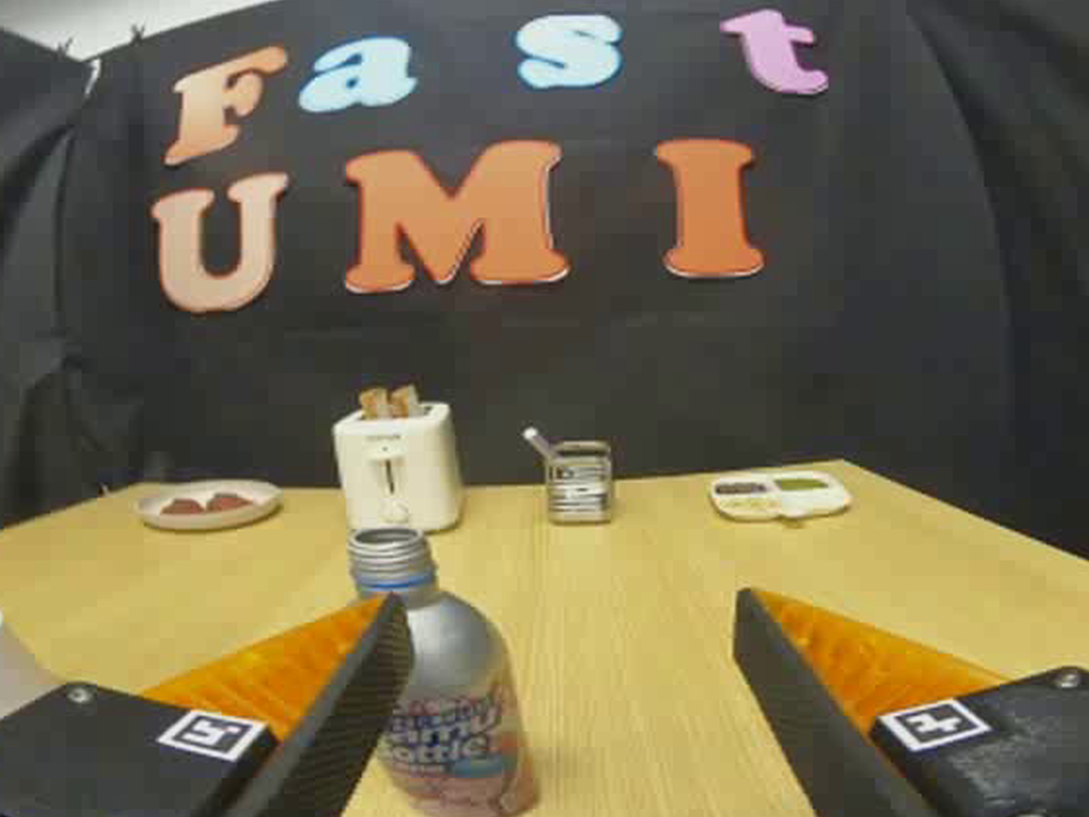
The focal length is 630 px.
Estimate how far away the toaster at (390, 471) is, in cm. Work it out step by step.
Actual span ≈ 13.4 cm
Edge pixels: (338, 478), (458, 463)
Apparent span = √((458 − 338)² + (478 − 463)²) = 121 px
Depth = focal length × actual span ÷ apparent span = 630 × 13.4 ÷ 121 = 69.8 cm
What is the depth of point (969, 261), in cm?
83.4
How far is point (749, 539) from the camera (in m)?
0.588
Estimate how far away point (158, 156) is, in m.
0.956
